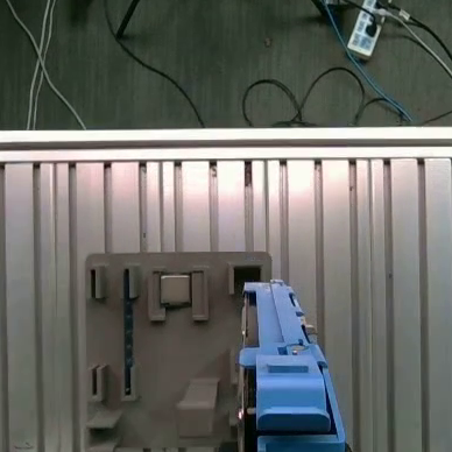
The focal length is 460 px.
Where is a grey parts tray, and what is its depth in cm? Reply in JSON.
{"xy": [162, 309], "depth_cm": 50.9}
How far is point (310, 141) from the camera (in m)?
0.53
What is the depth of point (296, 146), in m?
0.53
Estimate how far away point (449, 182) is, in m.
0.53
